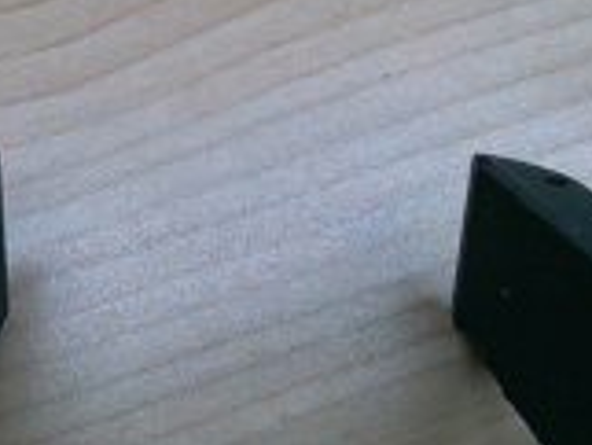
(1) distance from camera to the spot at pixel (457, 329)? Round it. Don't use digits.
Solution: Twelve centimetres.
(2) How far would I have to move to get from the spot at pixel (31, 336) to the spot at pixel (16, 167) in a straight line? Round it. Don't use digits.
Solution: Three centimetres.
(3) How far into the scene is the spot at pixel (141, 395), counting from the camera? Round it. Don't use digits.
Solution: Ten centimetres.
(4) Checking: how far is the spot at pixel (432, 299) from my camera right now? Round it. Don't use digits.
Solution: Twelve centimetres.
(5) Are the camera and the spot at pixel (329, 303) separated by more than 4.7 centimetres? Answer yes or no.
Solution: Yes.
(6) How far do you reckon the spot at pixel (329, 303) is from the spot at pixel (141, 395)? Round it. Don't use digits.
Solution: Three centimetres.
(7) Tell me if the spot at pixel (31, 336) is nearer to the camera than 20 centimetres. Answer yes or no.
Solution: Yes.
(8) Depth to the spot at pixel (16, 167), please. Round it. Don't use digits.
Solution: Twelve centimetres.
